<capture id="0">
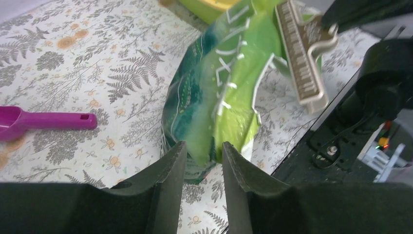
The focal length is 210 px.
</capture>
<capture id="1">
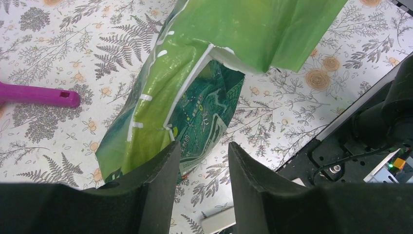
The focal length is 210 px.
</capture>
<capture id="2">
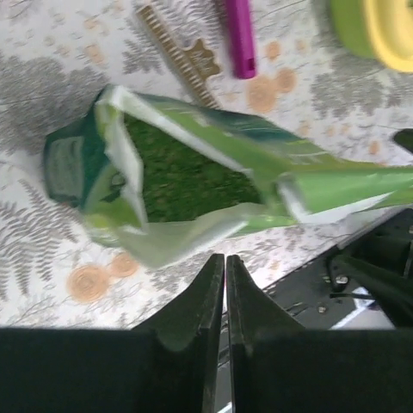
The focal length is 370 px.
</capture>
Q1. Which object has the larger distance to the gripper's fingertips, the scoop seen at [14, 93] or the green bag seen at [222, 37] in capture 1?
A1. scoop

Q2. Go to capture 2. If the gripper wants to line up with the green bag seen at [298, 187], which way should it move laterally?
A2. right

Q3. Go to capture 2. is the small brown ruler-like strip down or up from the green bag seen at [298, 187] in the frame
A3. up

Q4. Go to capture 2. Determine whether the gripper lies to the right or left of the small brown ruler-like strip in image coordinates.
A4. right

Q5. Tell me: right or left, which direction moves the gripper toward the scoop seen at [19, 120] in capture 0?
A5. left

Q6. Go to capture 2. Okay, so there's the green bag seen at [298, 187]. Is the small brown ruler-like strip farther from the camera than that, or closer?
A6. farther

